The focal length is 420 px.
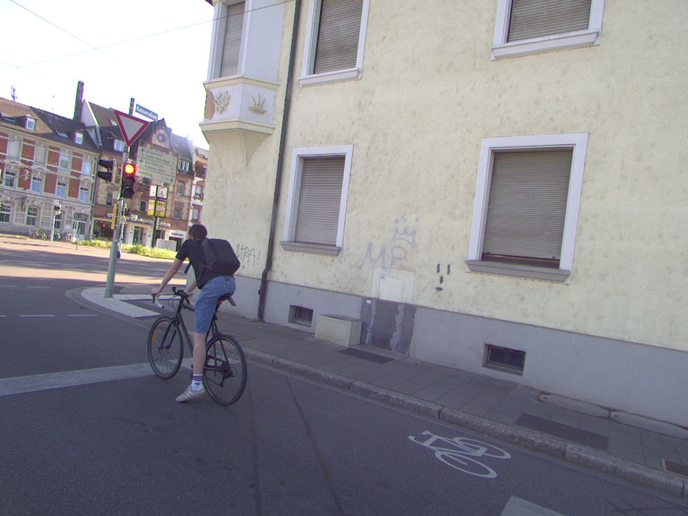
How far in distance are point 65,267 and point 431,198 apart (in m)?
15.5

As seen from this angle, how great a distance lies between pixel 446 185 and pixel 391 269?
1687 mm

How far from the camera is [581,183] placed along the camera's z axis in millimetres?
5921

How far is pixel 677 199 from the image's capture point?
529 centimetres

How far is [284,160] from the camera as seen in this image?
917cm

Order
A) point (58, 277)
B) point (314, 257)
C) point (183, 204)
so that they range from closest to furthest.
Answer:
point (314, 257) → point (58, 277) → point (183, 204)

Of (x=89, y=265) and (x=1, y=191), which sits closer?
(x=89, y=265)

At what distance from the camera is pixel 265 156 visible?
9500 mm

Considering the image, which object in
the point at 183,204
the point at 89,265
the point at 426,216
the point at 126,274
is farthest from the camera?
the point at 183,204

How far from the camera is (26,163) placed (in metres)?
50.4

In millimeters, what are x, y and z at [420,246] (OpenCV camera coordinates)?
(1322, -195, 7264)

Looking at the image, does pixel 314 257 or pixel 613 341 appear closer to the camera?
pixel 613 341

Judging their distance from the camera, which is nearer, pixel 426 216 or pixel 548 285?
pixel 548 285

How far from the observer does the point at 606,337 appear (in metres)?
5.60

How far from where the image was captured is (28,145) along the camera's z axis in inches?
1987

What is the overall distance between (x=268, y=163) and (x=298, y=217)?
4.63 feet

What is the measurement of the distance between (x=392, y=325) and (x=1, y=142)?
57512 millimetres

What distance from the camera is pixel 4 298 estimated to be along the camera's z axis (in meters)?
8.74

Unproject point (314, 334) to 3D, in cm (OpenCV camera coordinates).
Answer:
(-56, 143, 818)

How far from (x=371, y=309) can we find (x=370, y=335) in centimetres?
44

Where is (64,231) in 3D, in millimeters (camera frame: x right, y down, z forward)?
(-34143, -3089, 53993)

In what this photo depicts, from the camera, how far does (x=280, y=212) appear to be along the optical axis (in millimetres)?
9116

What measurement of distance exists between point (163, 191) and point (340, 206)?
98.6 ft
